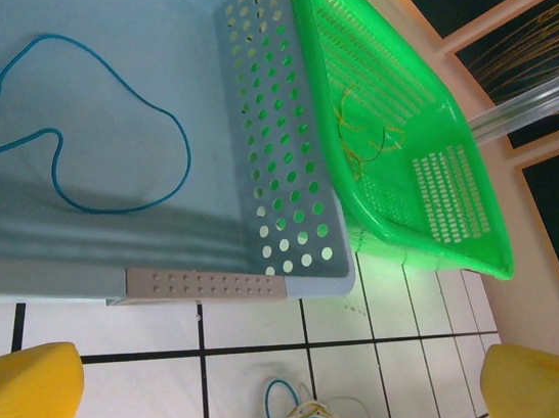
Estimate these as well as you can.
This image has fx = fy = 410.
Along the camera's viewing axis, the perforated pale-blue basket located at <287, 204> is 0.276 metres out.
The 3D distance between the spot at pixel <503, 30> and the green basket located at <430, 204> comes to 0.279 metres.
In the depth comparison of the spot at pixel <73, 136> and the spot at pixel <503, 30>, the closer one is the spot at pixel <73, 136>.
